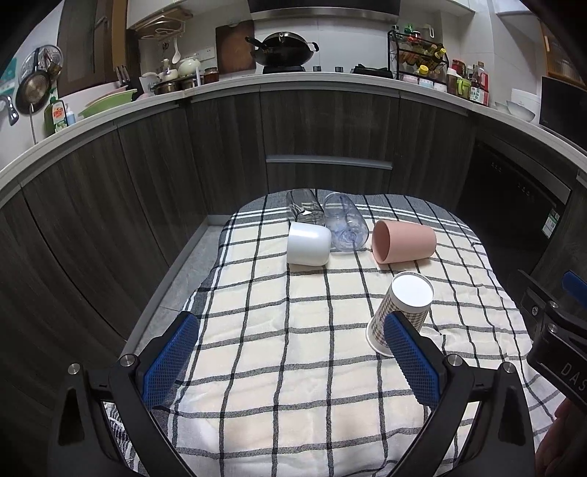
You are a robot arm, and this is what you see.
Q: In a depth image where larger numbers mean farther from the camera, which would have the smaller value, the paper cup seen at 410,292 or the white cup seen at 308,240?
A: the paper cup
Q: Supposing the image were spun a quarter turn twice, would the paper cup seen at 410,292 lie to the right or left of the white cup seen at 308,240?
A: left
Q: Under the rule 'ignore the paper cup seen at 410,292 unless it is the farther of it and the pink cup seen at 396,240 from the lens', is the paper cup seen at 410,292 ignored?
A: yes
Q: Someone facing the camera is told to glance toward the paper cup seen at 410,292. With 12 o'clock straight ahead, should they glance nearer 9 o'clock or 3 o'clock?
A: 9 o'clock
